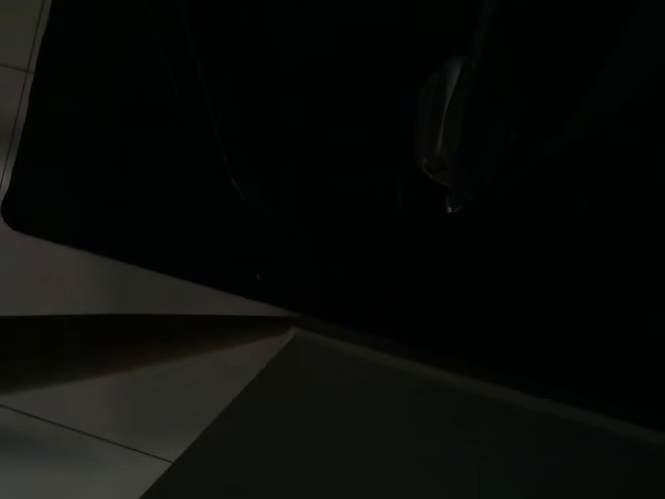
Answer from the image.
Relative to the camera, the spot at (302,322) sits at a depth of 58.8 centimeters.
